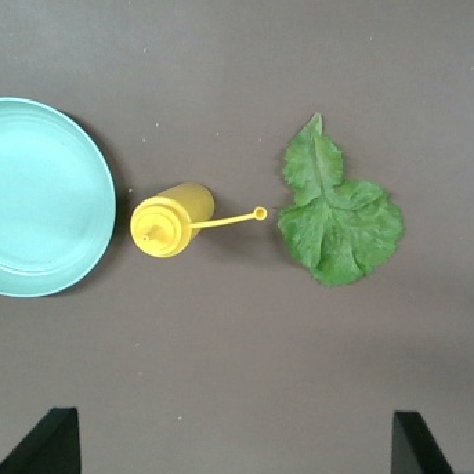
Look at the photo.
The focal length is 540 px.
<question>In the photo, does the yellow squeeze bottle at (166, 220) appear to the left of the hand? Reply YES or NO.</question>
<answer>YES.</answer>
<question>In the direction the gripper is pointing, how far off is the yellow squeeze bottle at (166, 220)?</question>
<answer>Around 238 millimetres.</answer>
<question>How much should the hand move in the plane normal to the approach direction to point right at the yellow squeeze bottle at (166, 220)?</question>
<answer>67 millimetres left, then 39 millimetres up.</answer>
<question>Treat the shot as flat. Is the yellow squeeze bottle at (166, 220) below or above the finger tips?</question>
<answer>Above.</answer>
